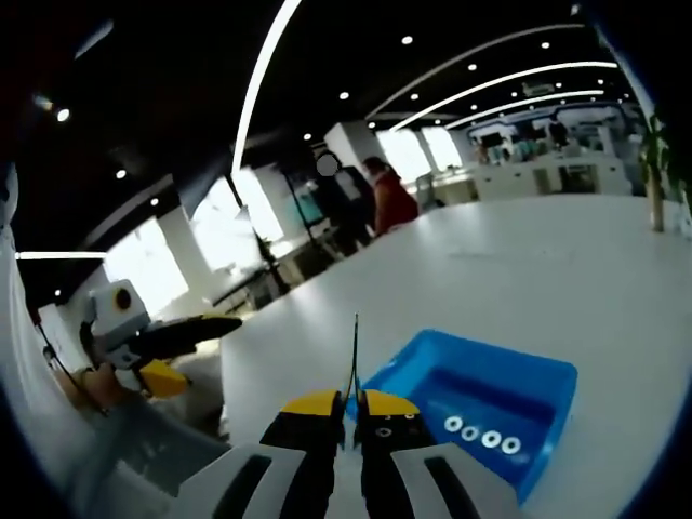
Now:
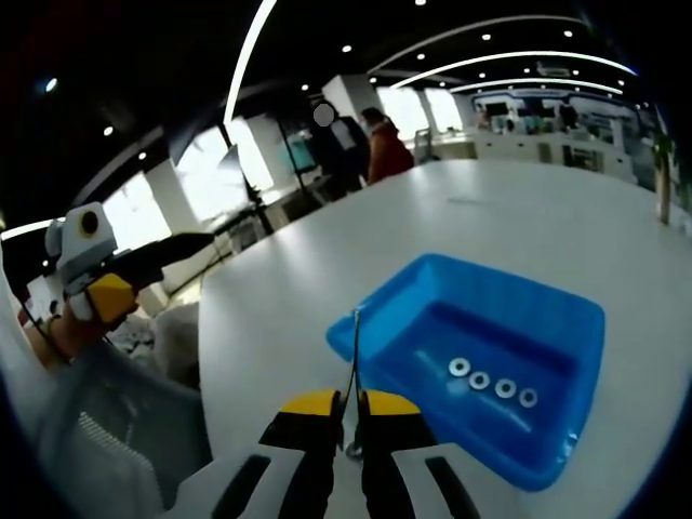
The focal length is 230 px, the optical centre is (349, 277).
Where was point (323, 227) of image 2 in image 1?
[335, 287]
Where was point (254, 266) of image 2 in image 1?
[271, 328]
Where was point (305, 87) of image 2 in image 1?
[307, 136]
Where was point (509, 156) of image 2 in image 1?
[508, 191]
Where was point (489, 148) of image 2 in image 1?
[488, 184]
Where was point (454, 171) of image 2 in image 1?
[456, 220]
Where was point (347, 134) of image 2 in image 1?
[352, 184]
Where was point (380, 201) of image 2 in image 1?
[386, 259]
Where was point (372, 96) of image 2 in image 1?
[372, 142]
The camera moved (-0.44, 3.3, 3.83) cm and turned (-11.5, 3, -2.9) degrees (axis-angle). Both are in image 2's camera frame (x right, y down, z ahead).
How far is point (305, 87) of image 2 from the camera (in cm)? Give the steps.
Match in image 1: (307, 136)
Lens distortion: too large to triangulate
Estimated depth ≈ 299.3 cm
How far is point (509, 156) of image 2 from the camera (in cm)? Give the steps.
Match in image 1: (508, 191)
Lens distortion: too large to triangulate
Estimated depth ≈ 169.7 cm
